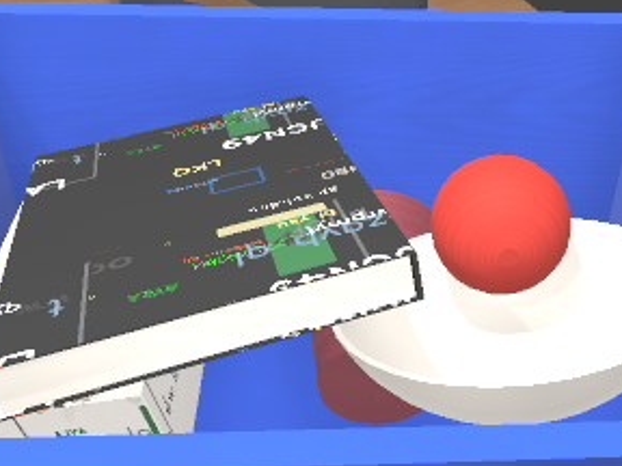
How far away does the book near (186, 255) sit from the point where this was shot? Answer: 33.7 centimetres
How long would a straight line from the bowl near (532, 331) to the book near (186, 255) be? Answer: 18.1 centimetres
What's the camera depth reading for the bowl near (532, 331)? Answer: 42.3 centimetres
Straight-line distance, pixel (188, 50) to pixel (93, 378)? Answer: 24.2 centimetres
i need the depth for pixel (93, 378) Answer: 30.2 centimetres
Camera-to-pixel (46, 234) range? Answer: 38.2 centimetres
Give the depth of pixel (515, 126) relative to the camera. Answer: 51.6 centimetres
